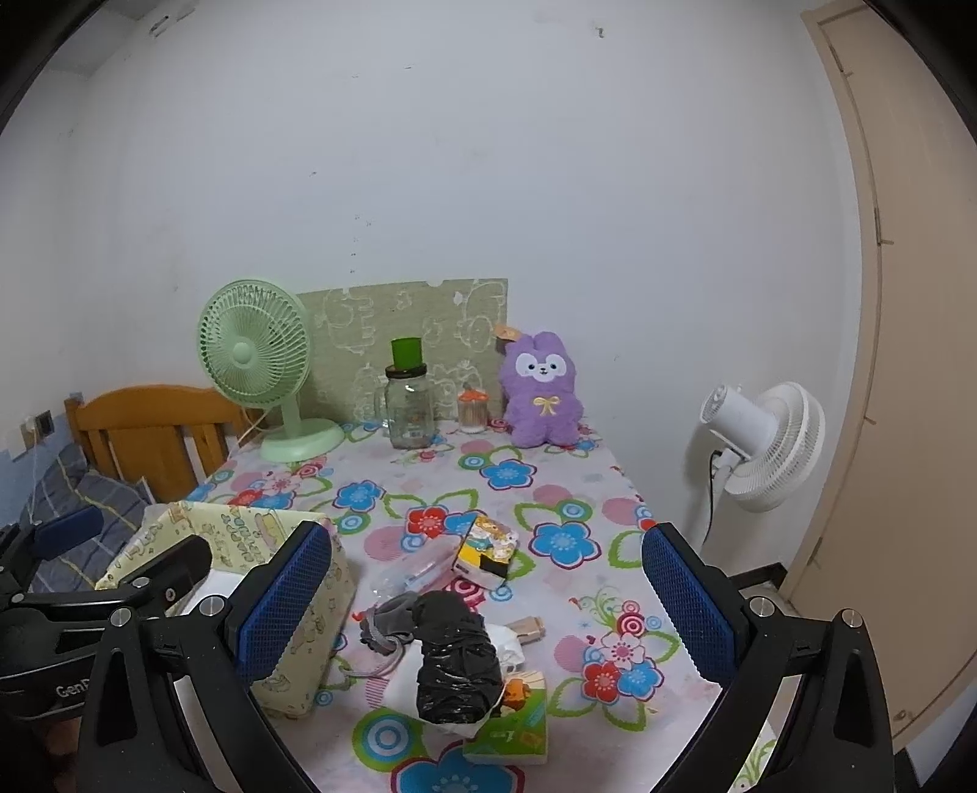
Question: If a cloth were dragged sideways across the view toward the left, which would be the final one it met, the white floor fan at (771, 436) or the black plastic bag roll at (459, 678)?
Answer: The black plastic bag roll

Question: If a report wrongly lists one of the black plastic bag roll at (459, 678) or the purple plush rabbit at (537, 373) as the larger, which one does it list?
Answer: The black plastic bag roll

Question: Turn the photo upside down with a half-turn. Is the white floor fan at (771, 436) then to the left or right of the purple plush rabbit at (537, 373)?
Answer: Left

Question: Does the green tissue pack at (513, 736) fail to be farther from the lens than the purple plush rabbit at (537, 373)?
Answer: Yes

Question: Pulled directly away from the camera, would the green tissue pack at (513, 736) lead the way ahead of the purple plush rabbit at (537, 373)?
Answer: No

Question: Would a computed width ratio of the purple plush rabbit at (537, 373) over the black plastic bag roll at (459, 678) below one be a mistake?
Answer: Yes

